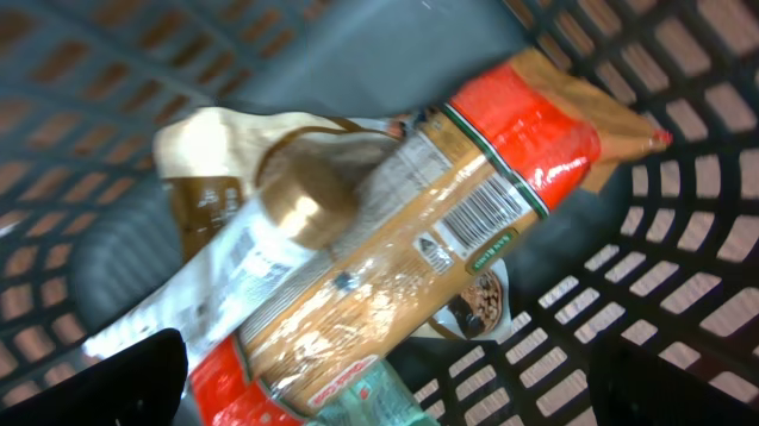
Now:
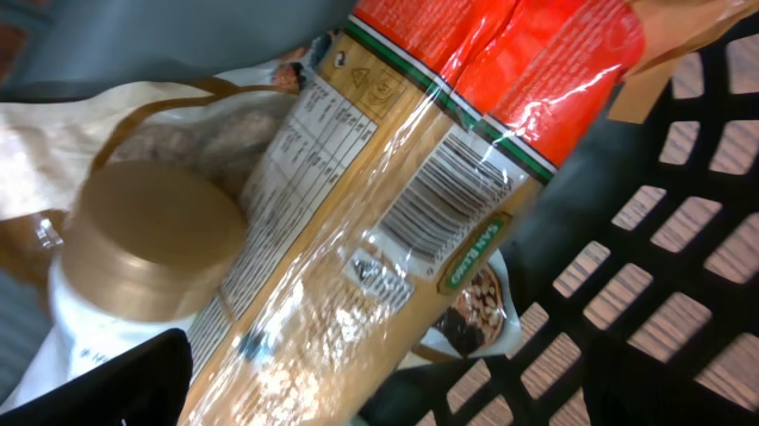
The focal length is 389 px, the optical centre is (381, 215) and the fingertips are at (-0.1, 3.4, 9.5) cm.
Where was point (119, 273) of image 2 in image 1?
[305, 208]
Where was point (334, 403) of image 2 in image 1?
[385, 330]
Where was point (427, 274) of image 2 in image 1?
[462, 255]
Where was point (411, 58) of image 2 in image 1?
[478, 133]
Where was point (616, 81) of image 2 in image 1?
[586, 167]
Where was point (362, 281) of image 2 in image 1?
[424, 251]
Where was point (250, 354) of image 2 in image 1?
[341, 285]
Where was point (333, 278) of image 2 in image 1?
[407, 246]
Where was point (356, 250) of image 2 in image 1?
[425, 232]
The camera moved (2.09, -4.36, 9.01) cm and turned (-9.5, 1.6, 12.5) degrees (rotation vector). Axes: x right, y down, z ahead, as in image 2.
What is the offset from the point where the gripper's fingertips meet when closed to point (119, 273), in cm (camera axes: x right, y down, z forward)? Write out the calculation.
In image 1: (305, 208)
Lens distortion: small
Corrected for the turn = (305, 208) rotated by (9.5, -1.6, -12.5) degrees = (286, 161)
Shift in x = 286 - 119 = 167 px
Pixels from centre = 286 - 381 = -95 px
Depth = (focal length * move right - pixels from centre * move ahead) / shift = (389 * 2.09 - (-95) * 9.01) / 167 = (813.01 - (-855.95)) / 167 = 1668.96 / 167 = 10.0 cm
Right of the camera = (x - centre x) * depth / focal length = (119 - 381) * 10.0 / 389 = -6.7 cm
Down from the camera = (y - centre y) * depth / focal length = (273 - 215) * 10.0 / 389 = 1.5 cm
Offset = (right, down, depth) - fingertips = (-6.7, 1.5, 10.0) - (-0.1, 3.4, 9.5) = (-6.6, -1.9, 0.5) cm
Would the fingertips close on that exact spot? no
